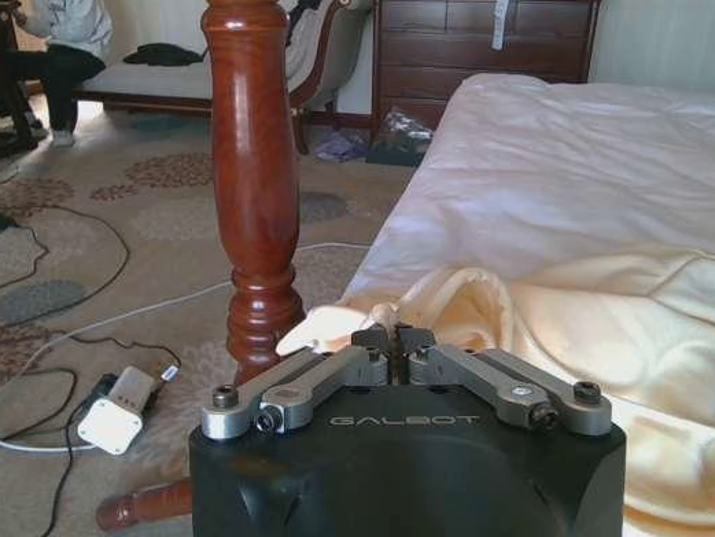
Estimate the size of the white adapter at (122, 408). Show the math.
Physical size ≈ 16.8 cm
Edge pixels: (97, 445), (146, 374)
Apparent size = √((146 − 97)² + (445 − 374)²) = 86 px
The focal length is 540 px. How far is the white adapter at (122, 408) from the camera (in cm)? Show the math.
Distance from the camera = focal length × physical size ÷ apparent size = 540 × 16.8 ÷ 86 = 105.5 cm
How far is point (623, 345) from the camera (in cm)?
26.9
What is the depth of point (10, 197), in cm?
234.3
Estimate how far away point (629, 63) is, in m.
3.189
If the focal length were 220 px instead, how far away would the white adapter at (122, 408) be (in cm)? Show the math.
Distance from the camera = focal length × physical size ÷ apparent size = 220 × 16.8 ÷ 86 = 43.0 cm
